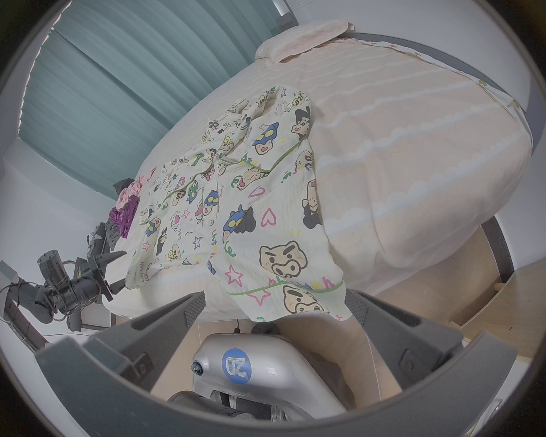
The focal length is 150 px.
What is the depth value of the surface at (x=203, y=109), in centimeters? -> Seen from the camera, the surface at (x=203, y=109) lies at a depth of 69cm.
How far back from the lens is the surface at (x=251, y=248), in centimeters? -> From where the picture was taken, the surface at (x=251, y=248) is about 17cm away.
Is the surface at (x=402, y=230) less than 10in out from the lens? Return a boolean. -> true
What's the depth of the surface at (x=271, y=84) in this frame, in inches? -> The surface at (x=271, y=84) lies at roughly 15in from the camera.
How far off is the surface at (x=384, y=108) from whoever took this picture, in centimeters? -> From the viewpoint of this photo, the surface at (x=384, y=108) is 16cm away.
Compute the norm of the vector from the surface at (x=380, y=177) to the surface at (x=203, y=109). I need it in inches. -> The segment joining the surface at (x=380, y=177) and the surface at (x=203, y=109) has a length of 37in.
